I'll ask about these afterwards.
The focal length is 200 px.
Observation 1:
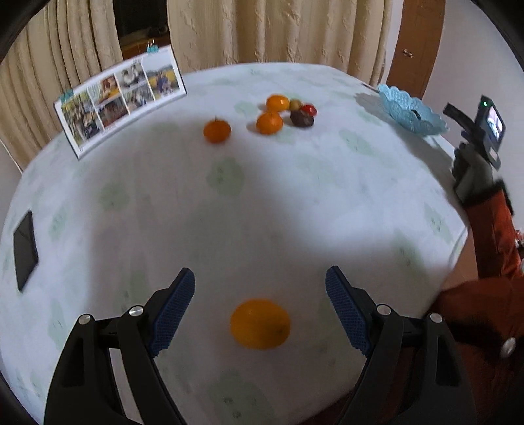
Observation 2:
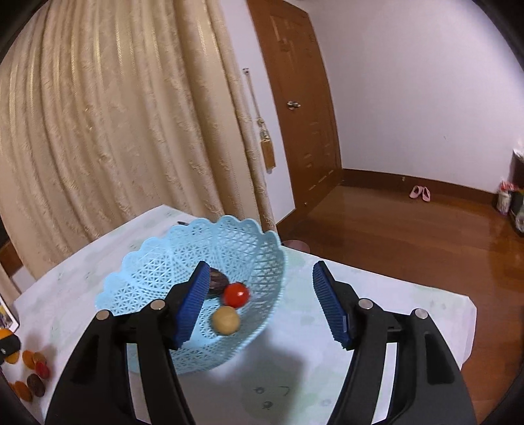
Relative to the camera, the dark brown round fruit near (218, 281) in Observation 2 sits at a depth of 199 millimeters.
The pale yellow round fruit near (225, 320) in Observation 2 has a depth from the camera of 159 millimeters.
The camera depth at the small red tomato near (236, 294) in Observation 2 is 183 millimeters.
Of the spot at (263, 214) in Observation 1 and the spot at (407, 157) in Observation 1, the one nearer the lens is the spot at (263, 214) in Observation 1.
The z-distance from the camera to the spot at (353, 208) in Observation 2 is 1759 millimeters.
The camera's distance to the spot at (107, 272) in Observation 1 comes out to 161 millimeters.
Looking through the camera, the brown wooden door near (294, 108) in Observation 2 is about 1439 millimeters away.
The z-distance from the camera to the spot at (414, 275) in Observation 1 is 164 millimeters.
